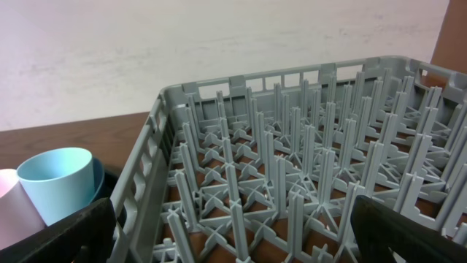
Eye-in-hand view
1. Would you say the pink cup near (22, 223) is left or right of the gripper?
left
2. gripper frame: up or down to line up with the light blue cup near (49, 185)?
down
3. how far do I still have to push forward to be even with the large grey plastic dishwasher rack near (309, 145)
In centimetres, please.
about 21.4 centimetres
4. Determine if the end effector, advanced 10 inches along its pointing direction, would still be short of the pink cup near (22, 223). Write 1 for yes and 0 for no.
0
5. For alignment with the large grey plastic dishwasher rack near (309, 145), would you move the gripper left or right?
right
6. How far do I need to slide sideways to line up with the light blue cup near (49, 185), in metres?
left by 0.201 metres
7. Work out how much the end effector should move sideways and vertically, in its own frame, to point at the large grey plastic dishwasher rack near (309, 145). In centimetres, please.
right by 10.4 centimetres, down by 8.0 centimetres
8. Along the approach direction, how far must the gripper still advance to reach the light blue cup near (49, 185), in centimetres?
about 13.6 centimetres
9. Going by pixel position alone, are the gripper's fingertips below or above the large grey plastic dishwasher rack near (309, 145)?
below
